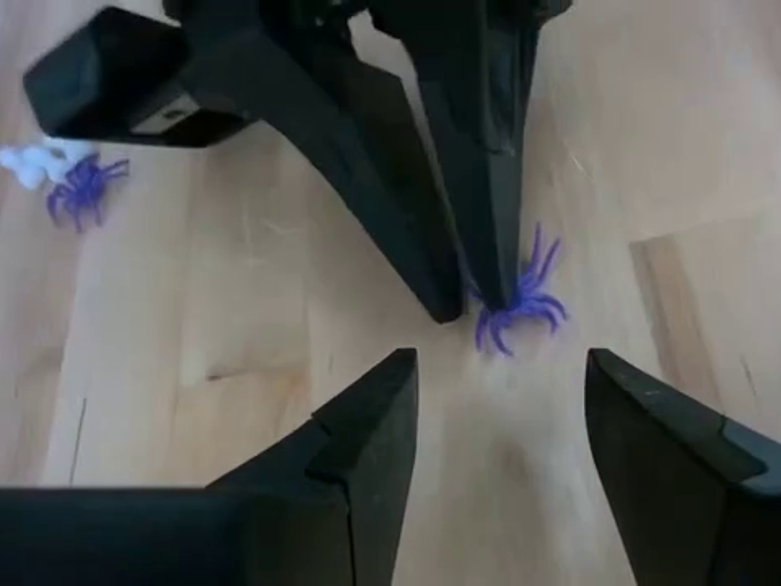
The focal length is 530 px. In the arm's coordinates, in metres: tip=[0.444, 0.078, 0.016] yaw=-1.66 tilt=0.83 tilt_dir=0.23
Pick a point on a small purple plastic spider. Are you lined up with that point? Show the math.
Small purple plastic spider: at (532, 303)
Spot straight below the gripper: (529, 400)
Gap right in the picture ≈ 0.003 m
Gap up in the picture ≈ 0.023 m
Picture right, in the arm's axes = (cos(yaw), sin(yaw)) = (cos(-1.66), sin(-1.66)) = (-0.089, -0.996)
Picture up, in the arm's axes = (-sin(yaw), cos(yaw)) = (0.996, -0.089)
Move = gap right × picture right + gap up × picture up = 0.003 × (-0.089, -0.996) + 0.023 × (0.996, -0.089) = (0.023, -0.005) m
New position = tip + move = (0.444, 0.078) + (0.023, -0.005) = (0.467, 0.073) m
Length of the move = √(0.023² + (-0.005)²) = 0.024 m
Lined up (within 0.02 m)? 0.024 ≥ 0.02, so no
